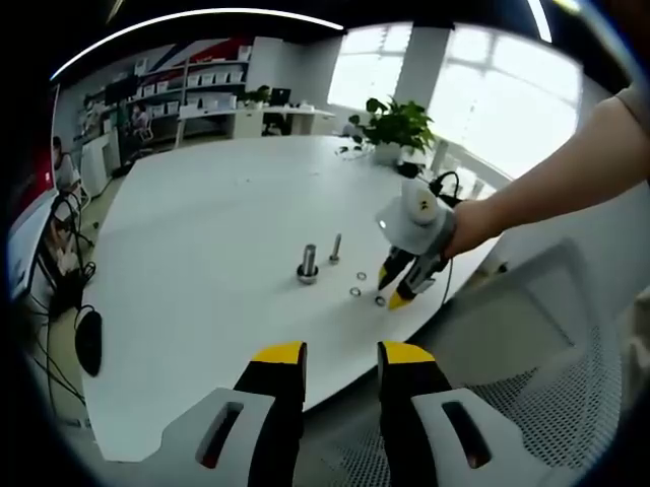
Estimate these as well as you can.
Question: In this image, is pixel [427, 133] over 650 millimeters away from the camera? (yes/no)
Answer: yes

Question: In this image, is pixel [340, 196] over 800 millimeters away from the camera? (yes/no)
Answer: no

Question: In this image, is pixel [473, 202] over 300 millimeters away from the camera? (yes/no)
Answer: no

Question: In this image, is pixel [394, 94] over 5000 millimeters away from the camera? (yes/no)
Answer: no

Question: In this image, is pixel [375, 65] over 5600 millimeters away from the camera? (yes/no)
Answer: no

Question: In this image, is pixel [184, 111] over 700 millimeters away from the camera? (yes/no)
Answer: yes

